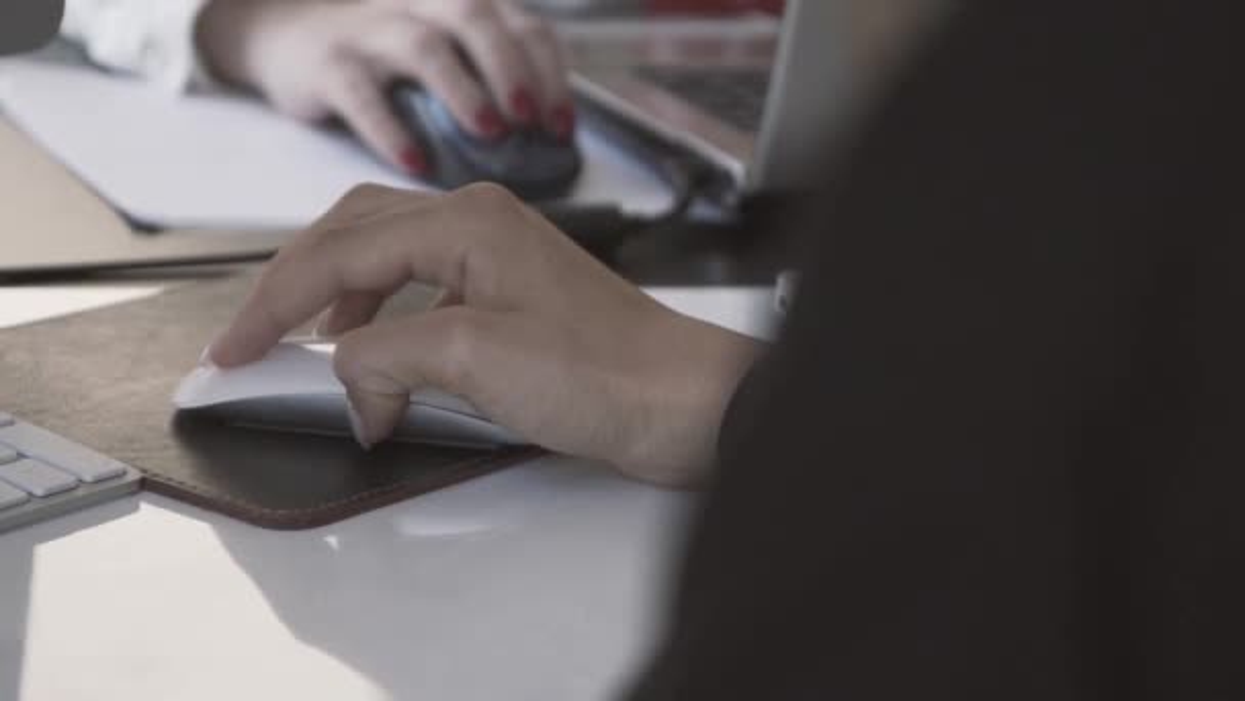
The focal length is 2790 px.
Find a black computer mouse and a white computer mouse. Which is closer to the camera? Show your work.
Black computer mouse: at (486, 156), depth ≈ 116.0 cm
White computer mouse: at (324, 400), depth ≈ 87.3 cm
Compare the depths: 87.3 < 116.0
Answer: white computer mouse
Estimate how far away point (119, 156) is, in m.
1.17
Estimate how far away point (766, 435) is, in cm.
52.7
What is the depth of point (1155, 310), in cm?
50.8
